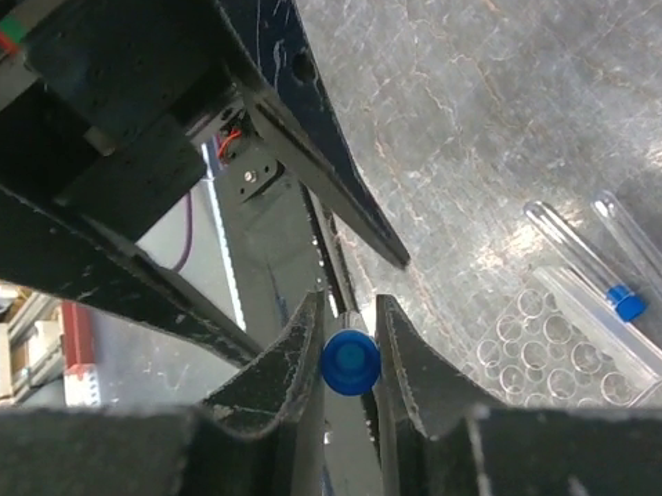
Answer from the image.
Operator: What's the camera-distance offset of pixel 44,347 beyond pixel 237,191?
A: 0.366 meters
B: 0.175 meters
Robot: A
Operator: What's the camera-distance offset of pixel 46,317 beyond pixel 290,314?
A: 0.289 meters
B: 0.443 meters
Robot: B
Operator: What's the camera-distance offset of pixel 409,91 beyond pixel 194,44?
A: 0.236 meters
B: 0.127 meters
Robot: A
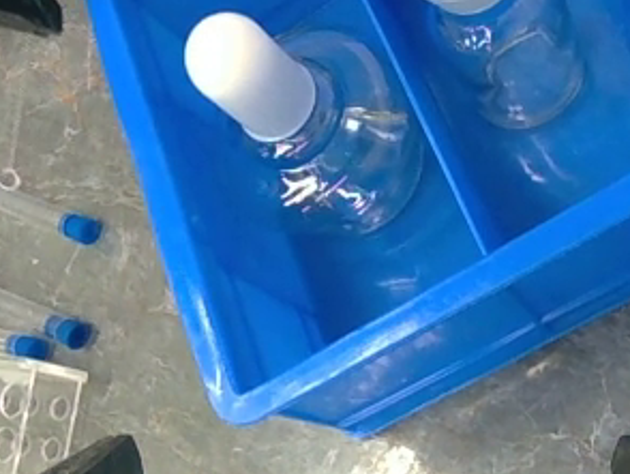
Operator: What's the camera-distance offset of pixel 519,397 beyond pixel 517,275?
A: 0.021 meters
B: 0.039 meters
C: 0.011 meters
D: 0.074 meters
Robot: D
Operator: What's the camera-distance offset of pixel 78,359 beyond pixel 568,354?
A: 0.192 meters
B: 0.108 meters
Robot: B
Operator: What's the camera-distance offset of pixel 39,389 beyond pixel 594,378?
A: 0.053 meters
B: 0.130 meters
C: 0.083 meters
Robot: C
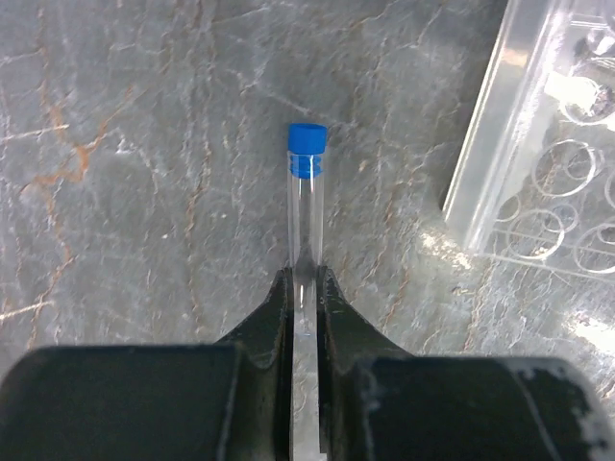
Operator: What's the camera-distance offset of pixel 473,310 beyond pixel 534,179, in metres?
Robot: 0.023 meters
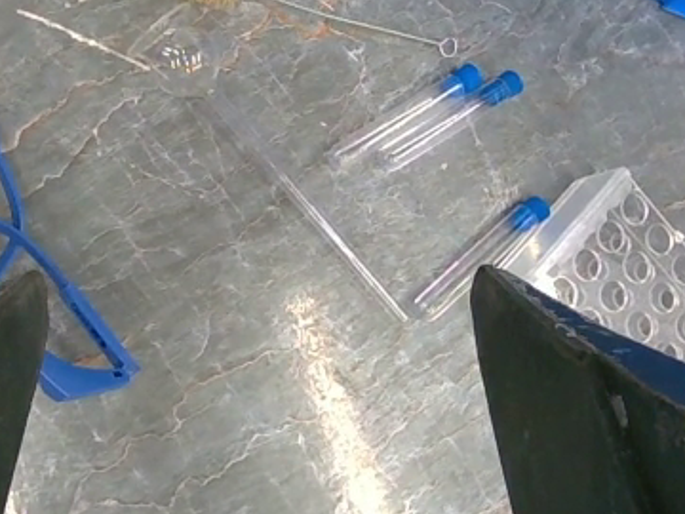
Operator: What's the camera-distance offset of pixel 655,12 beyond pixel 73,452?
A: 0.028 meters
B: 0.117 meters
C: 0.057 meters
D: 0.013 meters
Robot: B
